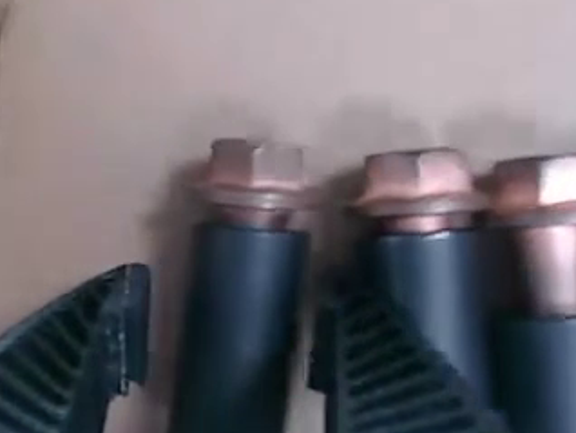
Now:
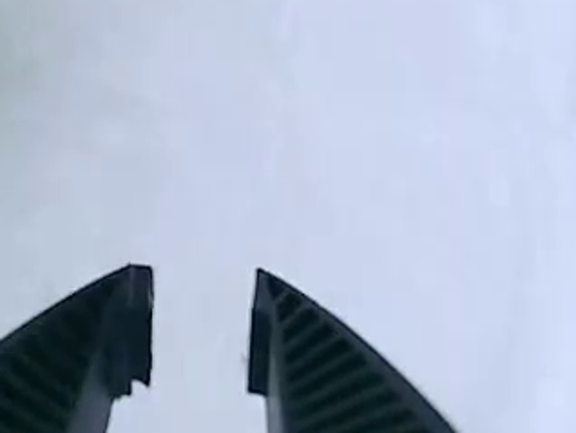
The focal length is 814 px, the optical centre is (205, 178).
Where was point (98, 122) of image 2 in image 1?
out of view
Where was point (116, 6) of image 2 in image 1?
out of view
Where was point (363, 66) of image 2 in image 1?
out of view
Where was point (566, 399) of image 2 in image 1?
out of view
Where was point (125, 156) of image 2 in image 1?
out of view
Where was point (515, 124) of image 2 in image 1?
out of view
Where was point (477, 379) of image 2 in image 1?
out of view
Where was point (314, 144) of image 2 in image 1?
out of view
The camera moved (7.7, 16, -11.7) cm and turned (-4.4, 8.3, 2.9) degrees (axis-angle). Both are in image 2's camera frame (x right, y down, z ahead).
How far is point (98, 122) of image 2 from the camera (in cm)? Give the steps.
Same point in image 1: out of view, so can't triangulate
Depth by eye ≈ 25.8 cm
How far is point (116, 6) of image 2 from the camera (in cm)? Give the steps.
Same point in image 1: out of view, so can't triangulate
Depth by eye ≈ 25.9 cm
